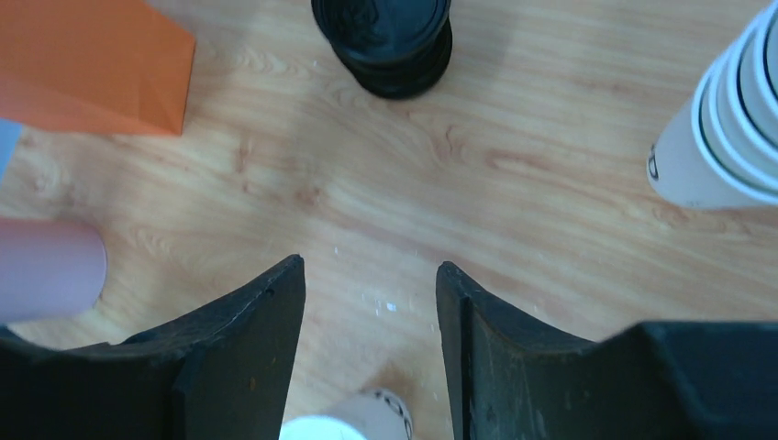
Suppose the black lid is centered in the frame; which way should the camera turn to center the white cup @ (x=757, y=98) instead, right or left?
Right.
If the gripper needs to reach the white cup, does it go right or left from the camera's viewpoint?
Right.
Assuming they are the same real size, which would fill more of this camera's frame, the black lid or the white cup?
The white cup.
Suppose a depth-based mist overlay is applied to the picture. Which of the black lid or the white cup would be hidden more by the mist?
The black lid.
